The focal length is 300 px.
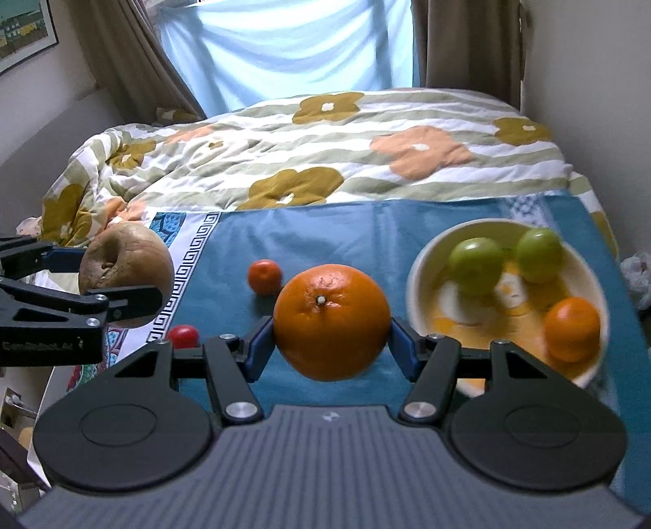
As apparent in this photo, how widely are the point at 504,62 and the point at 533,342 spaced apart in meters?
1.416

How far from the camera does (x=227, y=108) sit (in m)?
1.521

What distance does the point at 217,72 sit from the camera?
1362 mm

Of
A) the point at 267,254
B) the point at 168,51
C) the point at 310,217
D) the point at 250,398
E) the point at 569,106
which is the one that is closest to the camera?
the point at 250,398

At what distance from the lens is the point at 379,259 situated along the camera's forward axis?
12.69 inches

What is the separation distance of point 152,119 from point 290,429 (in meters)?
1.921

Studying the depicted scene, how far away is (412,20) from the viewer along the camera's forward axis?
1.070m

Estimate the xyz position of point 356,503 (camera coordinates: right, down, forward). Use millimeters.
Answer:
(4, 38, 34)

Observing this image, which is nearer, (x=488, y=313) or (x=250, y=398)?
(x=250, y=398)

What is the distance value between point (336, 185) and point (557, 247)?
57.6cm

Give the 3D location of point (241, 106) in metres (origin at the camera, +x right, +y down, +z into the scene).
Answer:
(-0.491, -0.798, 1.509)

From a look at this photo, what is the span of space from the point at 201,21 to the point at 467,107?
4.458ft

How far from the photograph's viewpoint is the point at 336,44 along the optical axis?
1254mm

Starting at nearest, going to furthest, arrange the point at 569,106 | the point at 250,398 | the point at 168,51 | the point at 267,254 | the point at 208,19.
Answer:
the point at 250,398
the point at 267,254
the point at 569,106
the point at 208,19
the point at 168,51

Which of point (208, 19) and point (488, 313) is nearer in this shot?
point (488, 313)

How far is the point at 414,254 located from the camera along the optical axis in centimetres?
31.9

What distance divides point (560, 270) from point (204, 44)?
1736mm

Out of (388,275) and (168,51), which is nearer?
(388,275)

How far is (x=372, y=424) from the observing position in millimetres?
53

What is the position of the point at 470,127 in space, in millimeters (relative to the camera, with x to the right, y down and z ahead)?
(462, -401, 860)

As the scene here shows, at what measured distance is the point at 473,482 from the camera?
0.113ft

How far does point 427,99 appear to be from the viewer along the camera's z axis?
1009 millimetres

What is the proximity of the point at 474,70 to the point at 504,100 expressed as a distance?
20.9 centimetres
